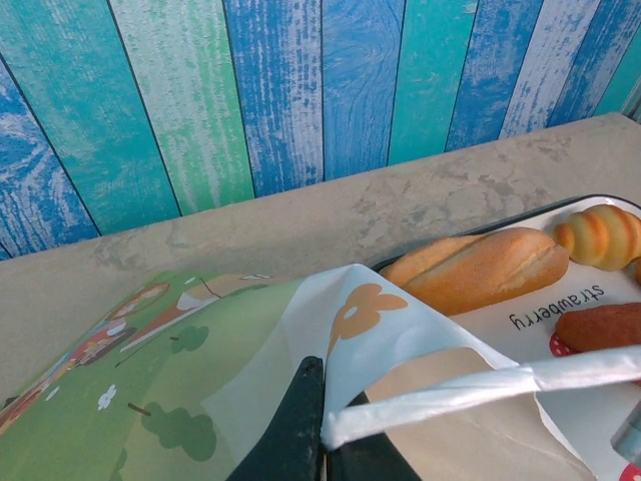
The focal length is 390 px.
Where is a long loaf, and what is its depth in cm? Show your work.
Pixel: (471, 272)
Edges: (468, 237), (487, 305)
Span in pixels = √((487 - 468)² + (305 - 237)²) = 71 px
Actual span ≈ 6.6 cm
Distance = focal length × actual span / span in pixels = 390 × 6.6 / 71 = 36.3 cm
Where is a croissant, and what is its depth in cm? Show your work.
Pixel: (601, 235)
Edges: (596, 205), (596, 267)
Span in pixels = 267 - 205 = 62 px
Actual span ≈ 6.2 cm
Distance = focal length × actual span / span in pixels = 390 × 6.2 / 62 = 39.0 cm
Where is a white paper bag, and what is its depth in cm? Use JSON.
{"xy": [401, 332], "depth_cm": 9.3}
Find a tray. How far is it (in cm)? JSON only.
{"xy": [521, 342], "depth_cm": 34.5}
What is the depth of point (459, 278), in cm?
33.4
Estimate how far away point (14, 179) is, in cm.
38.8
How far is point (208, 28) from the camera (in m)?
0.363
